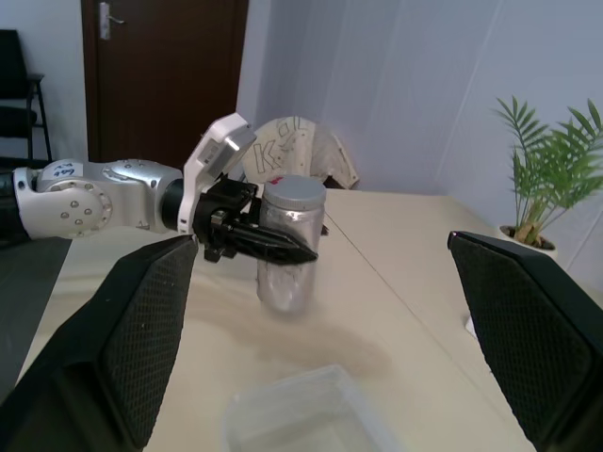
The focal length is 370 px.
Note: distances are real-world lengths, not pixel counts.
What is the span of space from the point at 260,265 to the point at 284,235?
0.178 feet

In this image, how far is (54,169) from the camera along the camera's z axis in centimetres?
30.4

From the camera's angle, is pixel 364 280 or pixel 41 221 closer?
pixel 41 221

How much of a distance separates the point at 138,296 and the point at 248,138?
0.25 m

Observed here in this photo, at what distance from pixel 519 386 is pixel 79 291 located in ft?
1.25

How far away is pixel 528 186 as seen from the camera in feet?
1.90

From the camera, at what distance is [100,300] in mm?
66

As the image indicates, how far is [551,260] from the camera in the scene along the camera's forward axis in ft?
0.25

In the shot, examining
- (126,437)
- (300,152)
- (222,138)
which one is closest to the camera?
(126,437)

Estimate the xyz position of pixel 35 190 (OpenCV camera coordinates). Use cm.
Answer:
(-20.9, -2.9, 29.5)

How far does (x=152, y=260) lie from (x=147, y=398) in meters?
0.03

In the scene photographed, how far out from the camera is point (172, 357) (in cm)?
8.2

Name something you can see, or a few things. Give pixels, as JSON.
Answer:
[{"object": "small clear cylindrical jar", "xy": [286, 288]}]

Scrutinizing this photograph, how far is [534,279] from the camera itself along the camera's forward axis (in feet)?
0.23

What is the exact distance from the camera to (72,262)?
15.61 inches

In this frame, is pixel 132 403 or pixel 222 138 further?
pixel 222 138

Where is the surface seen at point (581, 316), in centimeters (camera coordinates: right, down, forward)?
(4.8, 1.5, 6.2)

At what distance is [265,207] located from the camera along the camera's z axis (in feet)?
1.04
